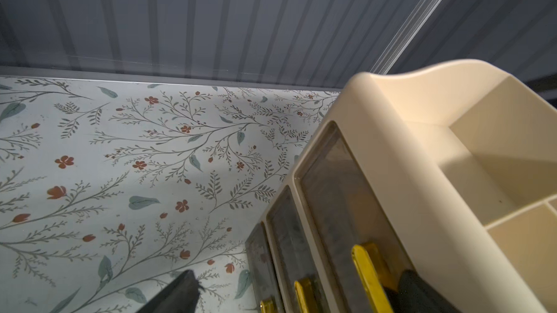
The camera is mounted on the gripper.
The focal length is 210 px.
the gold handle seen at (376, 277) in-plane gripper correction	Right by 3.3cm and up by 0.7cm
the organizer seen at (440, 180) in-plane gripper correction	Right by 5.4cm and up by 4.6cm
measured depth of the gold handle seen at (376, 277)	8.8cm
